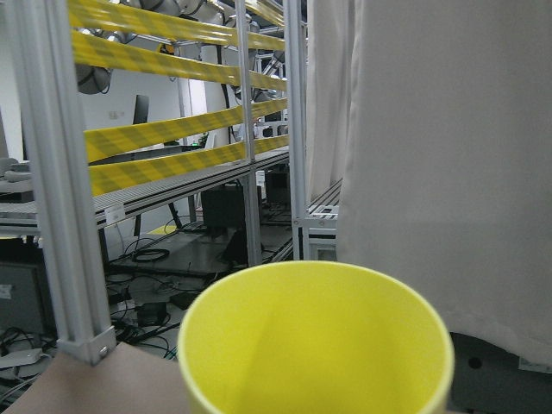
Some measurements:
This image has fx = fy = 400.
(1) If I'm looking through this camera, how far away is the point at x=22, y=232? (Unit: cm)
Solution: 120.8 centimeters
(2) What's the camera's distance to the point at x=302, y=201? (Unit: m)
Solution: 0.878 meters
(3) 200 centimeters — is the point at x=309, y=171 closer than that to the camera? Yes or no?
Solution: Yes
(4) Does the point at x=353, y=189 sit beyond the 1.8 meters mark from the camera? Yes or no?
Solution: No
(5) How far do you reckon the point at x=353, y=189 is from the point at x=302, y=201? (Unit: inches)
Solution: 4.7 inches
